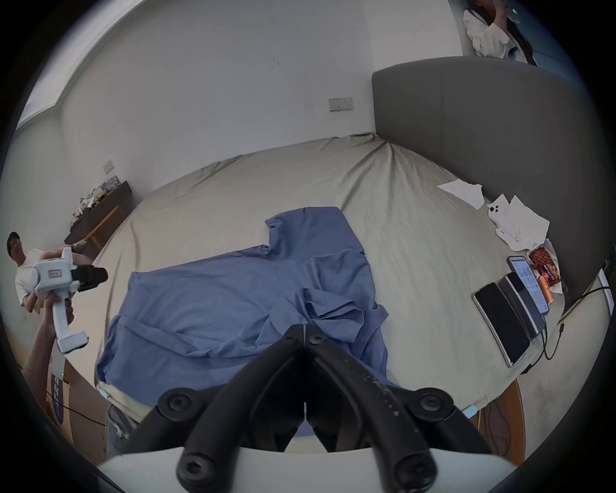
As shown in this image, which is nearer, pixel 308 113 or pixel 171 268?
pixel 171 268

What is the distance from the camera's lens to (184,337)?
24.7 cm

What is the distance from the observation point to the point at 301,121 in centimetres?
110.1

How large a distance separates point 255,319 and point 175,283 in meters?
0.25

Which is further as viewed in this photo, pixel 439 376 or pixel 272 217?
pixel 272 217

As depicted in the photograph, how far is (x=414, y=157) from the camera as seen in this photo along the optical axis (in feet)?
2.34

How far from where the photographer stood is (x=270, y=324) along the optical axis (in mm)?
239

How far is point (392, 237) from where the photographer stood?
0.36 meters

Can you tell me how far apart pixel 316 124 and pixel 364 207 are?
1.03 m

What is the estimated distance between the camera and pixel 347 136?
3.806 feet

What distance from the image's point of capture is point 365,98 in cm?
99.3

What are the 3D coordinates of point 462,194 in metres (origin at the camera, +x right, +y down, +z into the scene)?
(0.505, -0.172, 0.439)

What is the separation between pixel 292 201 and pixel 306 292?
34.7 centimetres

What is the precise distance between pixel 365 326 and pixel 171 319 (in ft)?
1.17

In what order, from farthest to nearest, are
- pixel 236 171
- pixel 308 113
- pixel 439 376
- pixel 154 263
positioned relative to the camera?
pixel 308 113
pixel 236 171
pixel 154 263
pixel 439 376

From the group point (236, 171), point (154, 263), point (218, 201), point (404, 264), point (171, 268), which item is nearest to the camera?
point (404, 264)

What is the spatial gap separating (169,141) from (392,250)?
65.30 inches

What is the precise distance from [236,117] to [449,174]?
1.33 m

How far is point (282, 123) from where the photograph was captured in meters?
1.10

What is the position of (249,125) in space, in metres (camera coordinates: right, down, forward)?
(-0.417, -0.871, 1.072)

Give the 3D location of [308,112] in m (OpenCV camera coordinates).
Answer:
(0.005, -0.950, 1.060)

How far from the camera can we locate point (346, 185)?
55.9 cm

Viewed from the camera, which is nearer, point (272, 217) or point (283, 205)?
point (272, 217)
